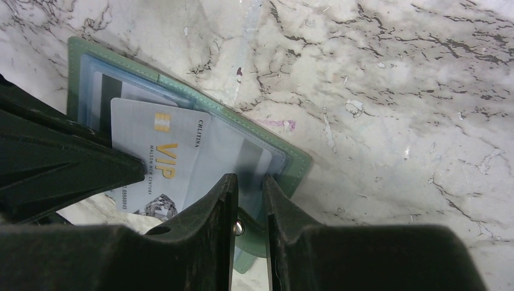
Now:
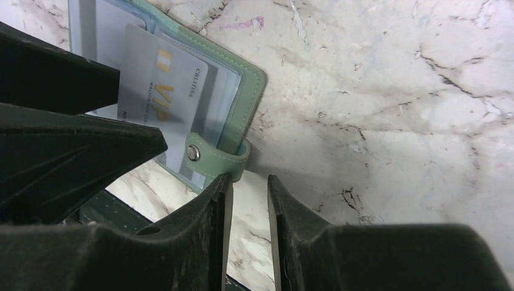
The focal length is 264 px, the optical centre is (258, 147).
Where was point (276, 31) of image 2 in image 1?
[306, 135]
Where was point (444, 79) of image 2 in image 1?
[450, 202]
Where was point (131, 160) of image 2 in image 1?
moved
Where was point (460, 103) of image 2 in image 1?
[461, 222]
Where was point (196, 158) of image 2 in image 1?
hidden
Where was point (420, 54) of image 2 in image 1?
[433, 181]
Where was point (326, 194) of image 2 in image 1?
hidden
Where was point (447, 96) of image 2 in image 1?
[451, 216]
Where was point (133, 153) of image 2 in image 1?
moved
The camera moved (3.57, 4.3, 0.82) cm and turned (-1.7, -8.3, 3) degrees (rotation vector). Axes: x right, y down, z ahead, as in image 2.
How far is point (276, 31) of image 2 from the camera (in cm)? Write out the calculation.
Same point in image 1: (306, 135)
Lens distortion: small
Without the rotation = (306, 135) rotated by (1.7, 8.3, -3) degrees = (346, 123)
Disparity in y = 123 - 31 = 92 px
Pixels from centre = 123 - 147 = -24 px
Depth = (focal length * move down - pixels from centre * move ahead) / disparity = (264 * 4.3 - (-24) * 0.82) / 92 = (1135.2 - (-19.68)) / 92 = 1154.88 / 92 = 12.6 cm
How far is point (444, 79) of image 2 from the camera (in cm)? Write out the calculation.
Same point in image 1: (450, 202)
Lens distortion: small
Without the rotation = (450, 202) rotated by (1.7, 8.3, -3) degrees = (517, 188)
Disparity in y = 188 - 79 = 109 px
Pixels from centre = 188 - 147 = 41 px
Depth = (focal length * move down - pixels from centre * move ahead) / disparity = (264 * 4.3 - 41 * 0.82) / 109 = (1135.2 - 33.62) / 109 = 1101.58 / 109 = 10.1 cm
